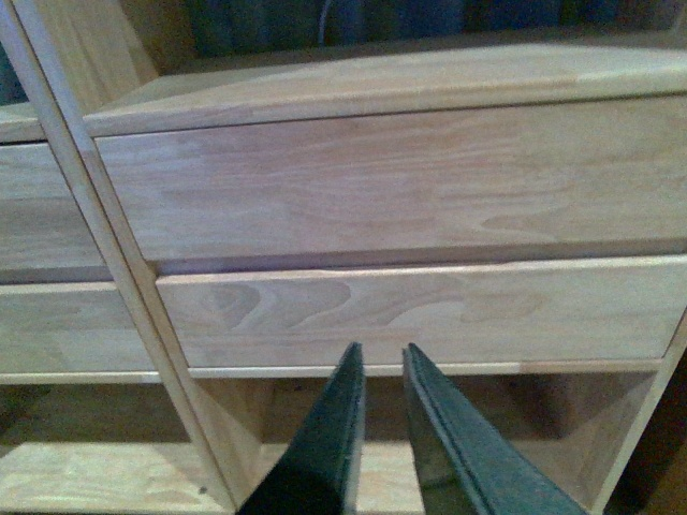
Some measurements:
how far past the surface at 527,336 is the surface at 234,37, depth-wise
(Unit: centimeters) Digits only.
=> 21.7
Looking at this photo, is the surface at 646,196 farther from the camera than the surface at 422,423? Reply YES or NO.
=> YES
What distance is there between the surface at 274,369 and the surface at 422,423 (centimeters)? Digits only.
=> 46.8
